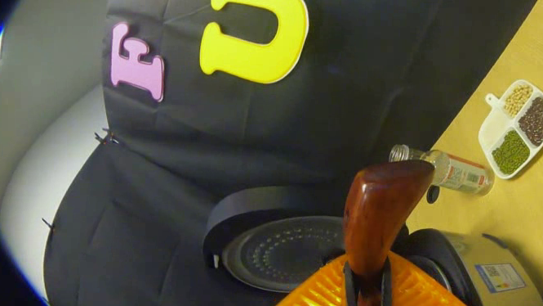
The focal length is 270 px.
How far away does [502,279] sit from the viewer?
15.8 centimetres

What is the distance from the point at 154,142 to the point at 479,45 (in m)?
1.271

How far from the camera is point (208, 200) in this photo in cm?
110.2

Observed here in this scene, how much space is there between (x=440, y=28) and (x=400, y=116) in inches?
11.47

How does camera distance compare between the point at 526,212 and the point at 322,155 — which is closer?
the point at 526,212

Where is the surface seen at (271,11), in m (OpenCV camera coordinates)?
(-0.032, -0.397, 0.591)

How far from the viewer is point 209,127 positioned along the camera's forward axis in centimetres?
93.3

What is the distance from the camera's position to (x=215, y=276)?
0.322 m

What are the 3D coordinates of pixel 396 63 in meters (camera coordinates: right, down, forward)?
(0.290, -0.252, 0.558)

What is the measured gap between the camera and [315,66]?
65.1 cm

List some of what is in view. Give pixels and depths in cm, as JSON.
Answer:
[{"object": "small bottle", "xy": [449, 168], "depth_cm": 34.9}, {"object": "open rice cooker", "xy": [489, 277], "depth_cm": 16.3}, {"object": "wooden spoon", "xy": [380, 211], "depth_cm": 8.7}]

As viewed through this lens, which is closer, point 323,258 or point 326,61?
point 323,258

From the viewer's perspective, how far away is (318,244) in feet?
0.961

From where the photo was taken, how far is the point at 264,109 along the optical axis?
788 mm

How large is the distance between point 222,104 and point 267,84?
191mm

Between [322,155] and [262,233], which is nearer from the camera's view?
[262,233]

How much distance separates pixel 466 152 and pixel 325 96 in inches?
15.72

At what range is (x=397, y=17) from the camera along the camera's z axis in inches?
19.28
